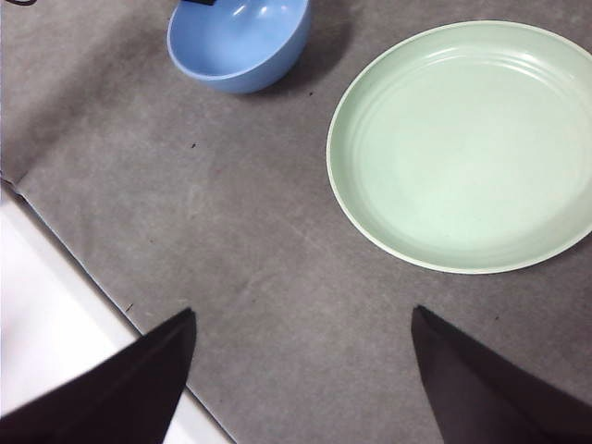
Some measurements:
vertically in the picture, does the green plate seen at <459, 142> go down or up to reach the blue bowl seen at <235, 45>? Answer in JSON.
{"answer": "up"}
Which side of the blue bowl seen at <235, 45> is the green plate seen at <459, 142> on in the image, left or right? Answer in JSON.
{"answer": "right"}
